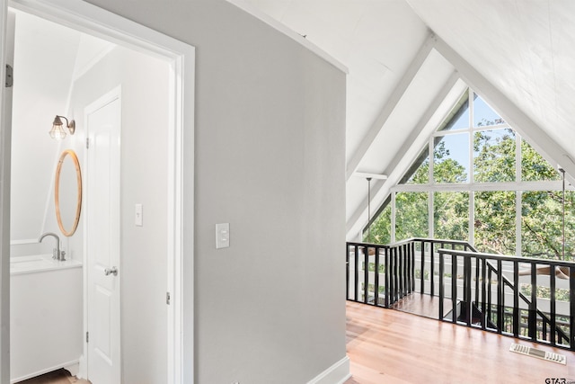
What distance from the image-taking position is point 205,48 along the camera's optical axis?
161cm

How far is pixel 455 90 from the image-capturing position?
6.12 meters

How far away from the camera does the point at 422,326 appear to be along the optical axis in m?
3.67

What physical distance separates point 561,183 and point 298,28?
4971mm

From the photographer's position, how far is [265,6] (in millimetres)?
2734

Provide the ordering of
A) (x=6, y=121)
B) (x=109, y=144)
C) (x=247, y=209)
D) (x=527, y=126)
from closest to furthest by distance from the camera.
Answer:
(x=6, y=121)
(x=247, y=209)
(x=109, y=144)
(x=527, y=126)

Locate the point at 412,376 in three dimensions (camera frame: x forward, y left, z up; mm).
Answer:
(2613, -976, -1435)

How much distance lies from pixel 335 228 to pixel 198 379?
1410 mm

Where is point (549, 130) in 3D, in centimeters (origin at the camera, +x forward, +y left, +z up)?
(388, -303, 71)

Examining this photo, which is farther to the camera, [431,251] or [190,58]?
[431,251]

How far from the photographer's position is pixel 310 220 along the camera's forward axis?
232 cm

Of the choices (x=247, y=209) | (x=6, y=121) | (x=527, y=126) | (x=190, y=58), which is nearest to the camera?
(x=6, y=121)

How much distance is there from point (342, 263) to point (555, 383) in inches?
71.5

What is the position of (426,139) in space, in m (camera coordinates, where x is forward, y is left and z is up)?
(6.71, -2.78, 1.04)

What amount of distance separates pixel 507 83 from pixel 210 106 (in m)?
3.17

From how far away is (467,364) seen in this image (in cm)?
281

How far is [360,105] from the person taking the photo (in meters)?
4.45

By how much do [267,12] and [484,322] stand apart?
12.3ft

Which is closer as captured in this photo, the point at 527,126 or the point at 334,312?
the point at 334,312

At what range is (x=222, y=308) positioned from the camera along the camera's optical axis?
1.69 meters

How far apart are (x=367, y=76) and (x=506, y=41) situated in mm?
2164

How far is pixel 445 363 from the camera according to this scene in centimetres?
282

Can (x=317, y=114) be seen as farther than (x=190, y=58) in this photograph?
Yes
